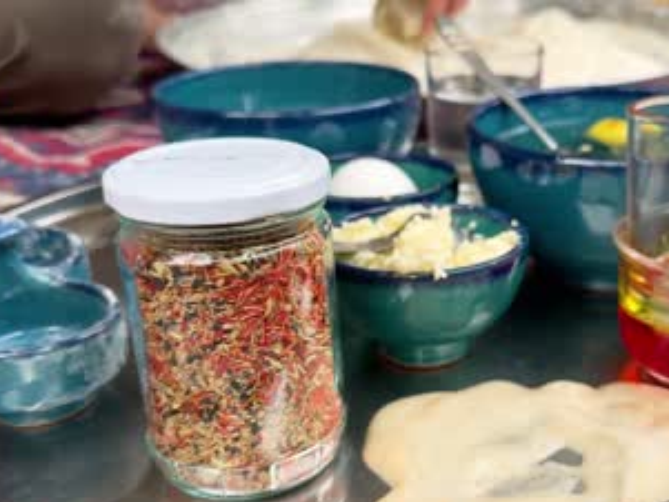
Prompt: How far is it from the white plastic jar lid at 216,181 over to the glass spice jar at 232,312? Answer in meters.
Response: approx 0.043 m

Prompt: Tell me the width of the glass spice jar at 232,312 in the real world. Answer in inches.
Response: Roughly 2.6 in.

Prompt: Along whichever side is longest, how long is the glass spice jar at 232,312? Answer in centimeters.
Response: I'd put the glass spice jar at 232,312 at 11.7 cm.

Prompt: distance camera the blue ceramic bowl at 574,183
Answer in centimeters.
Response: It's 68.3 cm away.

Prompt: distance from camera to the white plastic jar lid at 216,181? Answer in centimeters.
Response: That's 52.7 cm.

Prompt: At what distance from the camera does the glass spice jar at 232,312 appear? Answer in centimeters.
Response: Approximately 53.8 cm.

